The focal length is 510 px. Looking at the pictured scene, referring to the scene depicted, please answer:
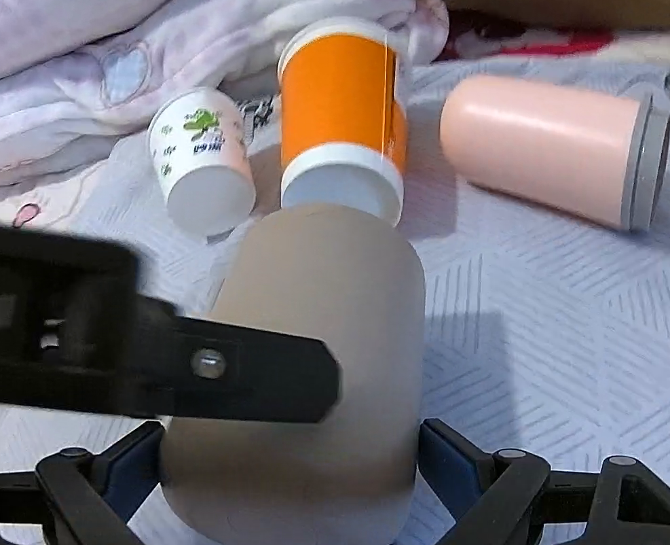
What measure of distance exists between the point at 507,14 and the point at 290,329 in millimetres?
449

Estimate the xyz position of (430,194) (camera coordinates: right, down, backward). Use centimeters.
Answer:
(5.3, -4.4, -27.7)

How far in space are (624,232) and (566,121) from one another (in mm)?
62

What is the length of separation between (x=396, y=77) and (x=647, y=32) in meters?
0.32

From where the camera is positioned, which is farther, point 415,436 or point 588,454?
point 588,454

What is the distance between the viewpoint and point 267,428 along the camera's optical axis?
10.3 cm

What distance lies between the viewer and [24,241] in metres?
0.05

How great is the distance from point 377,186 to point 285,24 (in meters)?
0.20

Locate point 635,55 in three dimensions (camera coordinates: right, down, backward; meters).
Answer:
(0.266, -0.194, -0.358)

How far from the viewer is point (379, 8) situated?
0.34 metres

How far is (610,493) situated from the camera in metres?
0.07

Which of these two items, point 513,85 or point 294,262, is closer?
point 294,262

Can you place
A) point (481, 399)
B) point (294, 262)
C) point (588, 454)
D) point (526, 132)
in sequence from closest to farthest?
1. point (294, 262)
2. point (588, 454)
3. point (481, 399)
4. point (526, 132)

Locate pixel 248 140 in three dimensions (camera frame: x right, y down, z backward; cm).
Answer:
(-6.4, -10.0, -36.7)

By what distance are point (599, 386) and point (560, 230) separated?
0.09m

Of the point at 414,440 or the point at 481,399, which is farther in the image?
the point at 481,399

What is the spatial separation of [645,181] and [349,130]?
0.14 metres

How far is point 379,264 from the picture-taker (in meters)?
0.13

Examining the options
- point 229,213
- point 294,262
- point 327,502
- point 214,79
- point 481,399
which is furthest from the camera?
point 214,79

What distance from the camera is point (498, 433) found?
17.8cm

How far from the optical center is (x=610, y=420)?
167mm

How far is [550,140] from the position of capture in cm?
21.3

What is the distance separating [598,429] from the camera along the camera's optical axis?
6.52 inches
